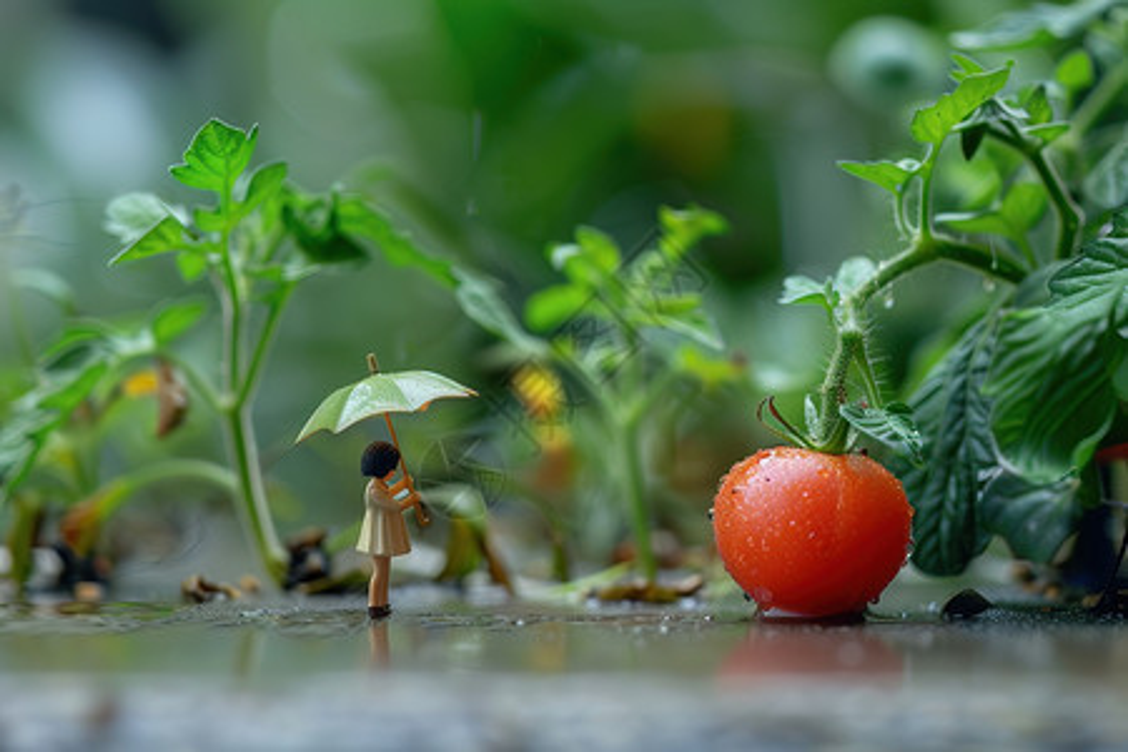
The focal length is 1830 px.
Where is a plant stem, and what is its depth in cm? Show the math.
Pixel: (241, 402)
Endpoints: (226, 186), (276, 577)
Apparent size = sqrt((276 - 226)**2 + (577 - 186)**2) = 394 px
Real size ~ 6.8 cm
Depth = focal length * real size / apparent size = 1830 * 6.8 / 394 = 31.6 cm
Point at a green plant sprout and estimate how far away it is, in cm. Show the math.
Pixel: (249, 276)
Endpoints: (239, 131), (279, 582)
Apparent size = sqrt((279 - 239)**2 + (582 - 131)**2) = 453 px
Real size ~ 7.6 cm
Depth = focal length * real size / apparent size = 1830 * 7.6 / 453 = 30.7 cm
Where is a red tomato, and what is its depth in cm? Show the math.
Pixel: (810, 530)
Endpoints: (713, 517), (908, 542)
Apparent size = sqrt((908 - 713)**2 + (542 - 517)**2) = 197 px
Real size ~ 2.9 cm
Depth = focal length * real size / apparent size = 1830 * 2.9 / 197 = 26.9 cm
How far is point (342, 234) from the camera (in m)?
0.32
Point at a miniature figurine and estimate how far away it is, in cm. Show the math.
Pixel: (384, 520)
Endpoints: (379, 617), (387, 442)
Apparent size = sqrt((387 - 379)**2 + (617 - 442)**2) = 175 px
Real size ~ 2.6 cm
Depth = focal length * real size / apparent size = 1830 * 2.6 / 175 = 27.2 cm
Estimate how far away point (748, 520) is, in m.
0.27
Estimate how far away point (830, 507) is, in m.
0.27
